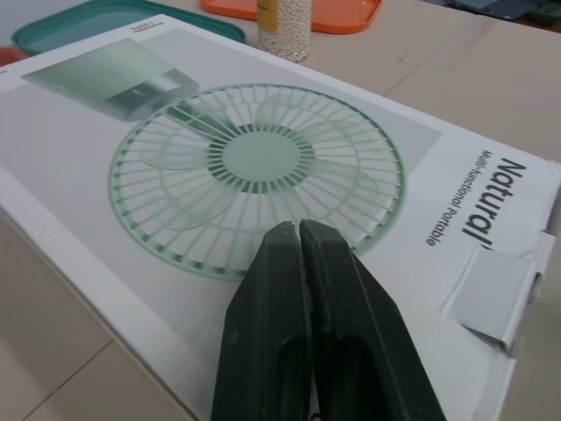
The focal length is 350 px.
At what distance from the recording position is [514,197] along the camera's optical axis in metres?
0.124

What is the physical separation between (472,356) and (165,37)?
0.214m

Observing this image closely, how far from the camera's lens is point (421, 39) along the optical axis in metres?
0.451

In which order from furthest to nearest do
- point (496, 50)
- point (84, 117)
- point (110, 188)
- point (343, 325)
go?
point (496, 50)
point (84, 117)
point (110, 188)
point (343, 325)

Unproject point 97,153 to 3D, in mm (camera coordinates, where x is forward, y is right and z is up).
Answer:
(131, -71, 23)

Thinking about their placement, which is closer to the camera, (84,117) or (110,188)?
(110,188)

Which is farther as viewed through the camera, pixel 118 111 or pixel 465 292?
pixel 118 111

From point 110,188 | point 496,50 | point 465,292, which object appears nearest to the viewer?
point 465,292

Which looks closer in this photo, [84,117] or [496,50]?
[84,117]

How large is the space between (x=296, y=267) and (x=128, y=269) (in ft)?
0.175

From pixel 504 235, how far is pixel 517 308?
0.090ft

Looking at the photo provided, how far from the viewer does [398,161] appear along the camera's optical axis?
13.6 centimetres

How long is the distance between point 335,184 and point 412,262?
3.8cm

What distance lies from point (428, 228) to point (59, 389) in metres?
0.177

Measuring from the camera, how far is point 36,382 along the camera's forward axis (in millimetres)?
163

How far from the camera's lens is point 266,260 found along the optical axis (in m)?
0.076

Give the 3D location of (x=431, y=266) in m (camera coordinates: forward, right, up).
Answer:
(0.105, 0.045, -0.016)

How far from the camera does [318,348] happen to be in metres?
0.062

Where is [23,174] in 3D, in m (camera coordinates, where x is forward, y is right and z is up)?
(0.122, -0.092, 0.014)

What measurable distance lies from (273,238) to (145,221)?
47mm

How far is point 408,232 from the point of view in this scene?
113mm

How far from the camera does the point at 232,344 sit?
0.061 metres

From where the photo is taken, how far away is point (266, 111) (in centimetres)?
15.5
